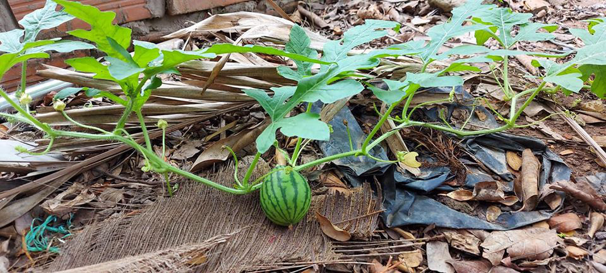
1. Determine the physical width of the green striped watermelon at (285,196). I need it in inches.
Close to 2.5 in.
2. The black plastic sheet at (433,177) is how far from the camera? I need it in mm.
It's 667 mm away.
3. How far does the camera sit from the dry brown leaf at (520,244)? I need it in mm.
Roughly 575 mm from the viewpoint.
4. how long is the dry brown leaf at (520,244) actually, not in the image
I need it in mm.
Roughly 102 mm.
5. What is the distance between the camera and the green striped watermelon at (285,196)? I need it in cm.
Close to 53.8 cm.
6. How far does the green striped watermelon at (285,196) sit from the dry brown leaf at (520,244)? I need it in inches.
Just about 12.3 in.
